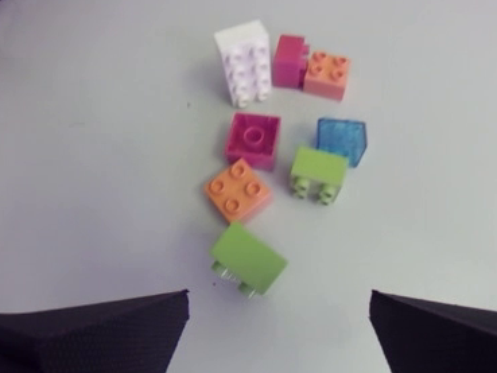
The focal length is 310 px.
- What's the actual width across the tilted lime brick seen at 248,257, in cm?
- The span of the tilted lime brick seen at 248,257 from edge to edge is 2.2 cm.
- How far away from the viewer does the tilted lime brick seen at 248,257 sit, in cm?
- The distance from the camera to the tilted lime brick seen at 248,257 is 13.2 cm.
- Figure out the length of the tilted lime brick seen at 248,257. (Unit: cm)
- The span of the tilted lime brick seen at 248,257 along its longest direction is 3.1 cm.
